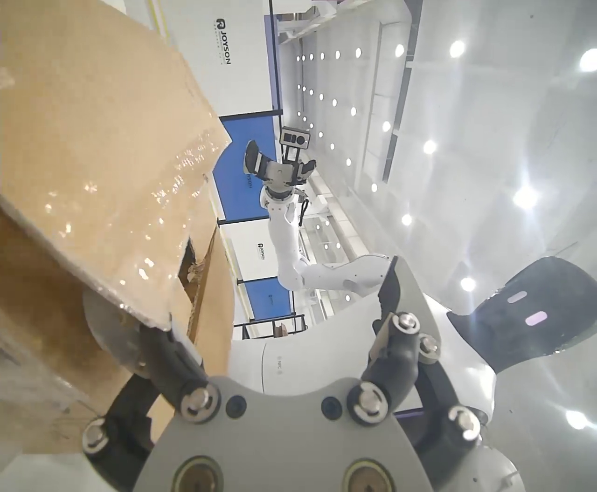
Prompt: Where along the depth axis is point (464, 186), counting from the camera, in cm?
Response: Roughly 456.4 cm.

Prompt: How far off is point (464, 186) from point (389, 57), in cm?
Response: Around 381.5 cm.

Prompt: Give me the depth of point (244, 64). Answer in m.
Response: 2.222 m from the camera.

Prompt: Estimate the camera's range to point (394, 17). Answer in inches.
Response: About 193.3 in.

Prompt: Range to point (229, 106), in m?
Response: Somewhere near 2.487 m.

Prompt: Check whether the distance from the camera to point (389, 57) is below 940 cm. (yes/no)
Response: yes

